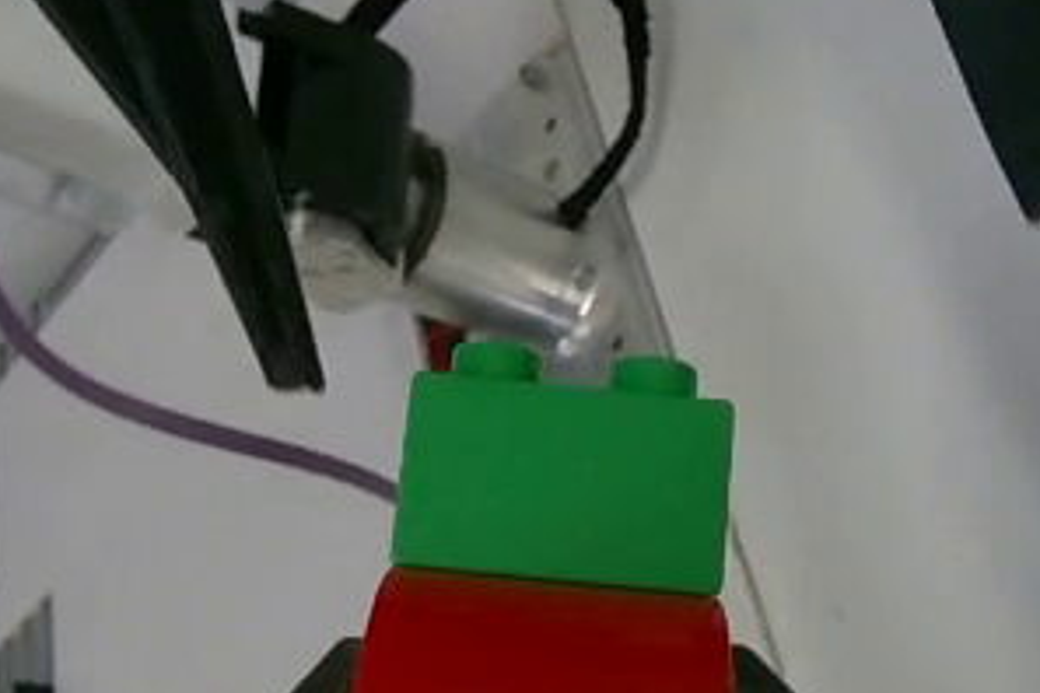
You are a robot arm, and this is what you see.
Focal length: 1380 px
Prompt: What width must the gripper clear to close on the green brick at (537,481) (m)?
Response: 0.018m

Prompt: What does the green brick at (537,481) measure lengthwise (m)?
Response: 0.030m

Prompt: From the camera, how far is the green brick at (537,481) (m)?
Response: 0.130m

